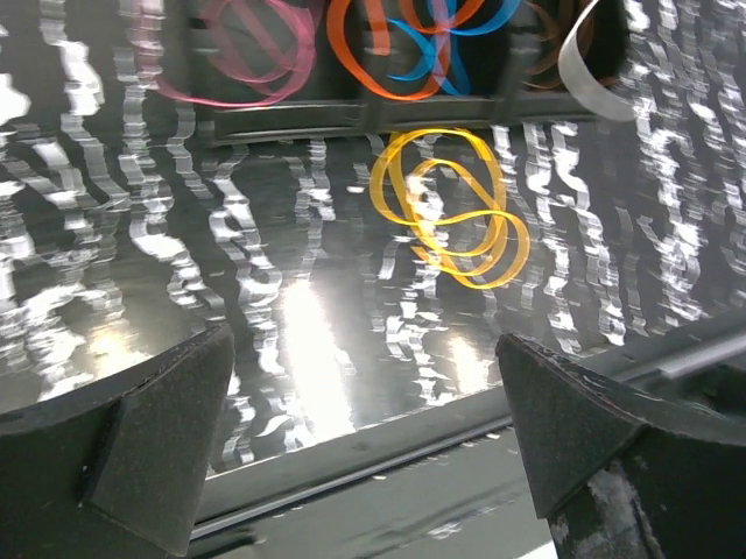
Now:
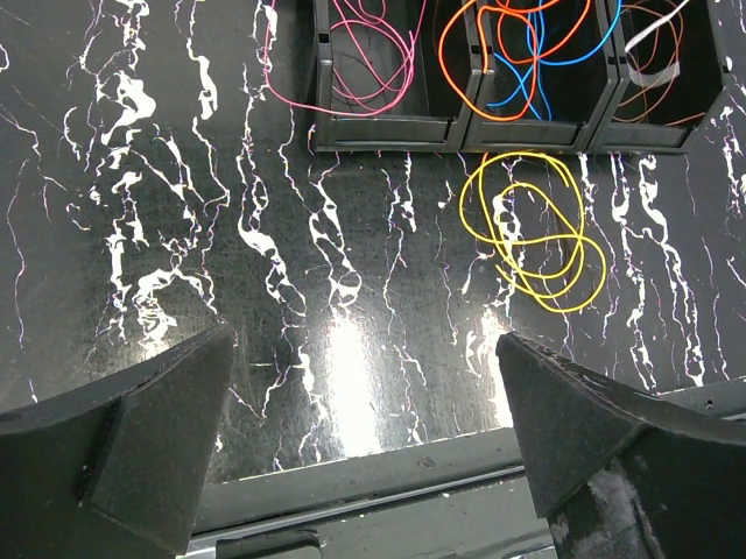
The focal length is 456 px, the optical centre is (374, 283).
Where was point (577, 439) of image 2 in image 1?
on the gripper
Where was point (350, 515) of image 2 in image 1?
[285, 509]
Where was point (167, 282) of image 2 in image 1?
[69, 298]
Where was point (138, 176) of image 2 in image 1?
[19, 185]
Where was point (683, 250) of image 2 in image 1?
[604, 216]
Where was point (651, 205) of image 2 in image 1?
[572, 173]
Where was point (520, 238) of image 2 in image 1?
[443, 217]
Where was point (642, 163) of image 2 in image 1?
[561, 131]
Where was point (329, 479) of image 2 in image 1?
[263, 477]
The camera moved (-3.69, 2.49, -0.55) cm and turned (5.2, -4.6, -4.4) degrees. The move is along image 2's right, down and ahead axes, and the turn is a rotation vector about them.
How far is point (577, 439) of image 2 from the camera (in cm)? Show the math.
In image 1: it moves with the camera, so can't triangulate
Depth ≈ 9.7 cm
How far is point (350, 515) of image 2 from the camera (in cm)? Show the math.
In image 1: (285, 509)
Lens distortion: small
Without the rotation = (285, 509) rotated by (-5.2, 4.6, 4.4) degrees = (300, 553)
Shift in x = 300 - 350 = -50 px
Pixels from centre = 300 - 374 = -74 px
Depth = (focal length × move right - pixels from centre × move ahead) / shift = (456 × (-3.69) - (-74) × (-0.55)) / (-50) = (-1682.64 - 40.7) / (-50) = -1723.34 / (-50) = 34.5 cm
